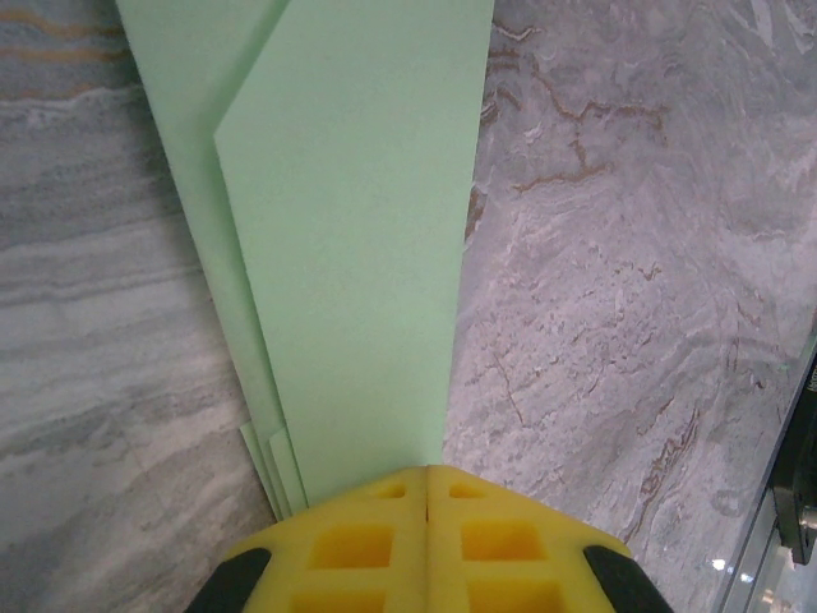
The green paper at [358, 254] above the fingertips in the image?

yes

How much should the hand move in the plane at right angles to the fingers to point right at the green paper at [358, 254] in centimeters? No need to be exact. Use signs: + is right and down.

(-1, -5)

